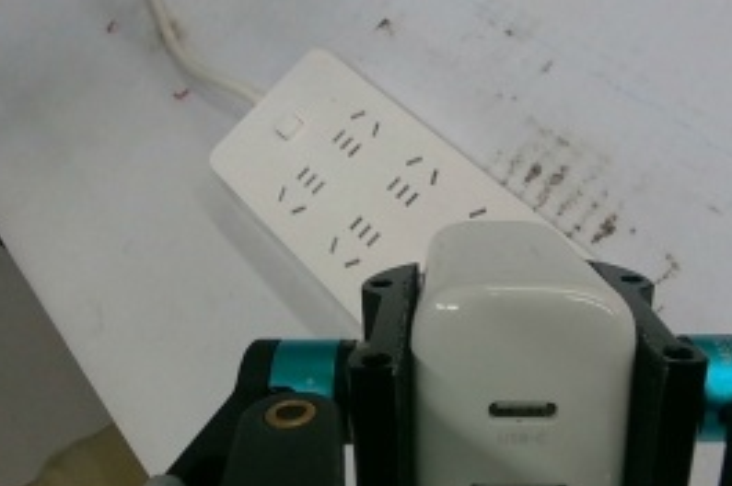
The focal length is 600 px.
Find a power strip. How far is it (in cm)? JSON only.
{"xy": [371, 183], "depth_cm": 28.0}
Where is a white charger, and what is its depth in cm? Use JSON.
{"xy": [520, 437], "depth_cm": 8.1}
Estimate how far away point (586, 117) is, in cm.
29.3
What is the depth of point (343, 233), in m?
0.276
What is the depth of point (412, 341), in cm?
8.2
